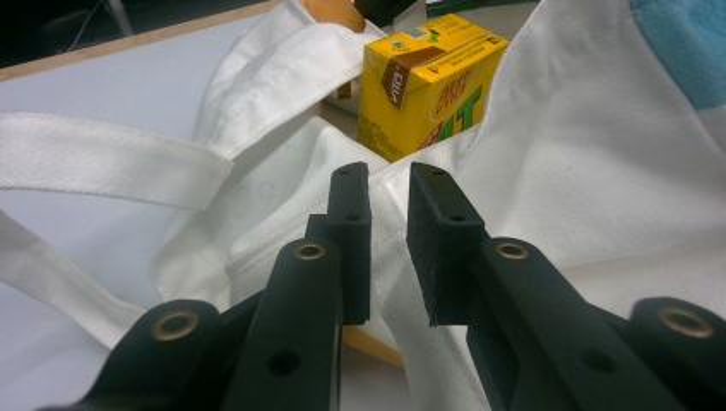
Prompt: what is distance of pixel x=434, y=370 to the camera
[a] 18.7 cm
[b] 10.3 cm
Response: b

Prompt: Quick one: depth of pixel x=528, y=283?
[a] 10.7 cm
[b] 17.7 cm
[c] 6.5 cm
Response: c

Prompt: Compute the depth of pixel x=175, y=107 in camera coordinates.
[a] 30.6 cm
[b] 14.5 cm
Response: a

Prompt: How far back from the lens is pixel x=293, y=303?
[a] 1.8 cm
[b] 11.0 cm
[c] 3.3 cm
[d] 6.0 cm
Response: d

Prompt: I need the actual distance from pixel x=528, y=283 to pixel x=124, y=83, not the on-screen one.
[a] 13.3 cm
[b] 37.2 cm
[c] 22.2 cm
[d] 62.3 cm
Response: b

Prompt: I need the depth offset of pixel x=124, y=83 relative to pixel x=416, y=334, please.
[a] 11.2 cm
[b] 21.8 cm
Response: b

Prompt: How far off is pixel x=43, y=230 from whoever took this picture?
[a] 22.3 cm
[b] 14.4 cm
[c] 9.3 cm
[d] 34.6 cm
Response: a

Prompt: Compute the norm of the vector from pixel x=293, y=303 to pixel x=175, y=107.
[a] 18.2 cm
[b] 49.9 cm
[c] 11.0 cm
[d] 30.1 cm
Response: d

